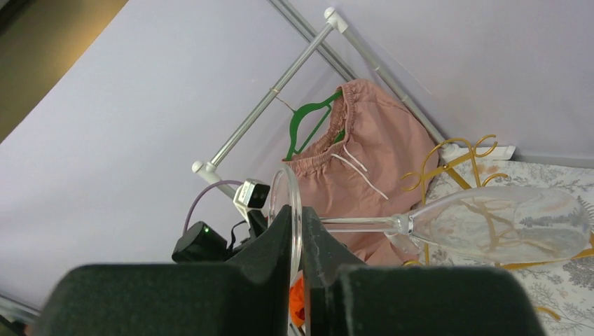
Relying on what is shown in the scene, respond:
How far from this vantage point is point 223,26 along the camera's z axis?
0.818m

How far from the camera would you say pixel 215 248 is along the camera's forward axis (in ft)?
1.488

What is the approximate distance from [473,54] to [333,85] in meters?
0.426

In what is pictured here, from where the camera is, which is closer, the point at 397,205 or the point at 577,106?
the point at 577,106

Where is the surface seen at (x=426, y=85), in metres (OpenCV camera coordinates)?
(0.318, -0.217, 0.755)

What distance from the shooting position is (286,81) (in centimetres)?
69.3

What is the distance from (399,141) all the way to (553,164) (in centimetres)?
33.8

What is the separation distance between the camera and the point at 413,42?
661 mm

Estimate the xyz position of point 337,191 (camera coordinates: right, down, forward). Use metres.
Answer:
(0.095, 0.050, 0.756)

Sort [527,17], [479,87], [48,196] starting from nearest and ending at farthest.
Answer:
1. [527,17]
2. [479,87]
3. [48,196]

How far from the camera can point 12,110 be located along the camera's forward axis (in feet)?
6.247

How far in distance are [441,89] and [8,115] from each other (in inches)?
97.83

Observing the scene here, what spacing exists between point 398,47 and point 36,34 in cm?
232.7

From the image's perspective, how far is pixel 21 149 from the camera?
70.5 cm

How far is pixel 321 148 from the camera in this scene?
0.744 m

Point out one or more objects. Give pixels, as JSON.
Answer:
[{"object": "bowl", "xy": [504, 225]}]

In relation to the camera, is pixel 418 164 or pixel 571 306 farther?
pixel 418 164

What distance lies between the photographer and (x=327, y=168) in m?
0.736
